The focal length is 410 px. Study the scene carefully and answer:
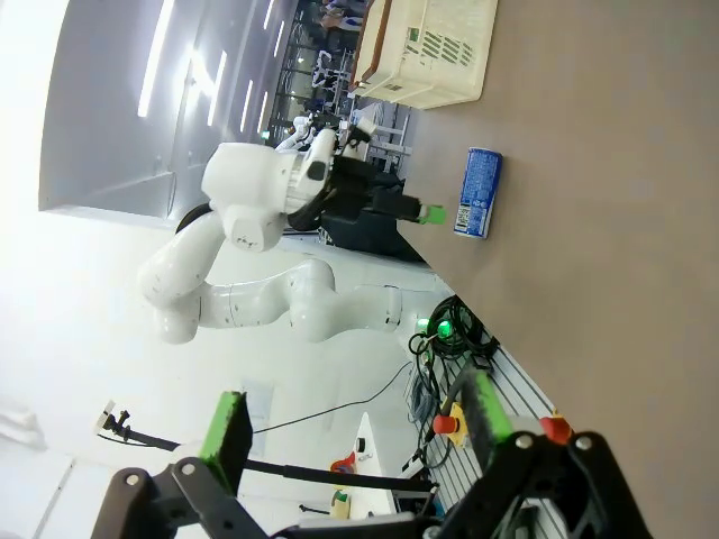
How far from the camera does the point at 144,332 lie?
72.41 inches

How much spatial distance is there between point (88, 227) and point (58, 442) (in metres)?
1.55

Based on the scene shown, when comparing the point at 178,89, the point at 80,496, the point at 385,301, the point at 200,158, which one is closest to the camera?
the point at 385,301

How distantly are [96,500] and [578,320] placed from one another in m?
2.72

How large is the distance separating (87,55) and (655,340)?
2580 millimetres

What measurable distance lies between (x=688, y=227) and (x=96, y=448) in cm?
287.0

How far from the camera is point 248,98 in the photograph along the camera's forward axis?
5.16 meters

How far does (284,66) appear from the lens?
5.91m

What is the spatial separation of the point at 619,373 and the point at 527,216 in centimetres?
25.4

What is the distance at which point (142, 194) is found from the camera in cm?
294.8

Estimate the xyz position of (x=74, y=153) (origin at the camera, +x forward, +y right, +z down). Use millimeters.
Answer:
(1845, -1631, -709)

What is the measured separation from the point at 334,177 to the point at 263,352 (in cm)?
155.6

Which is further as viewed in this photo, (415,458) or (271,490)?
(271,490)

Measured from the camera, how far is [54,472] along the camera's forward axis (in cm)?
188.3

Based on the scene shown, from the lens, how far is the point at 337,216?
0.56 metres

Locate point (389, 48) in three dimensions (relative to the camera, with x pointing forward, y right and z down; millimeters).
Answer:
(612, 51, -386)

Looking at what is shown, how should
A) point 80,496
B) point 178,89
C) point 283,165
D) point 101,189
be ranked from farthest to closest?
point 178,89
point 101,189
point 80,496
point 283,165

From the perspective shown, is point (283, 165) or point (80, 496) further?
point (80, 496)

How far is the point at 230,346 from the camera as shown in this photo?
1.91m

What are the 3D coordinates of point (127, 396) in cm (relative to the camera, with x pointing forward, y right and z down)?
(193.5, -128.9, 67.0)

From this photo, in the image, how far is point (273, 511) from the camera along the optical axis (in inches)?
85.98

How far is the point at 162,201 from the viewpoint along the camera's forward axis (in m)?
3.42

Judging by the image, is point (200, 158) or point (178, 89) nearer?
point (178, 89)
